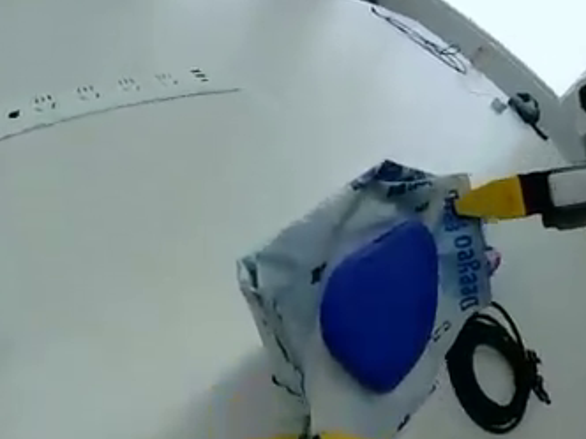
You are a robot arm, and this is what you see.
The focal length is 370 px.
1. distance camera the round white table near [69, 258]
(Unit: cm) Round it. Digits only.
19
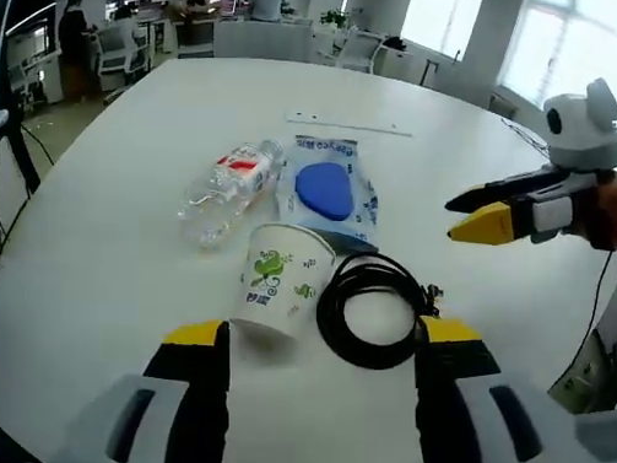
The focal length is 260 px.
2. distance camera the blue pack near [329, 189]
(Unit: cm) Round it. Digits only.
33
